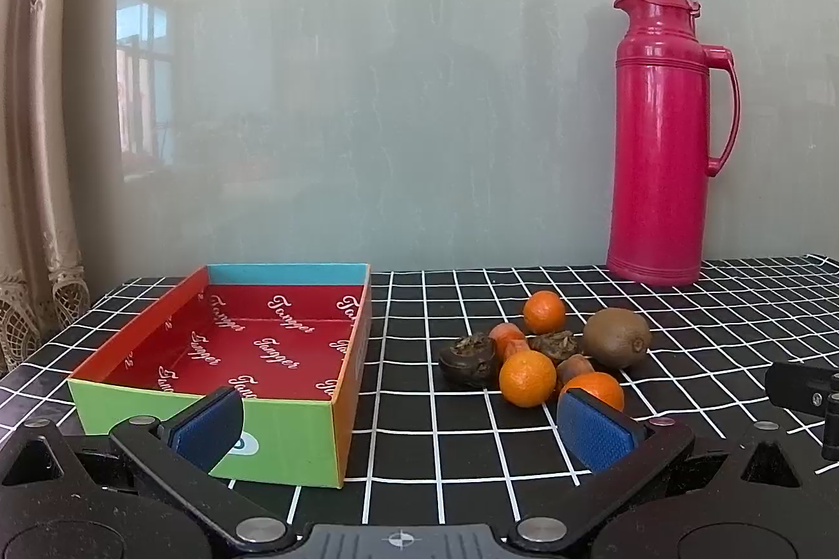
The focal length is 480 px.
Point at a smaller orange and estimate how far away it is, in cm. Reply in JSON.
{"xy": [542, 309], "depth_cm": 42.4}
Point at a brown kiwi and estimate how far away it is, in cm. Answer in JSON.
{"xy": [618, 338], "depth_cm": 35.1}
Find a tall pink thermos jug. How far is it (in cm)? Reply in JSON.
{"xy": [664, 165], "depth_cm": 52.2}
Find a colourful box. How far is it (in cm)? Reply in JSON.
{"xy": [279, 333], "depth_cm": 44.7}
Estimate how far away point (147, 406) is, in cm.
22.9
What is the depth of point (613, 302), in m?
0.505
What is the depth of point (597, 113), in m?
0.610
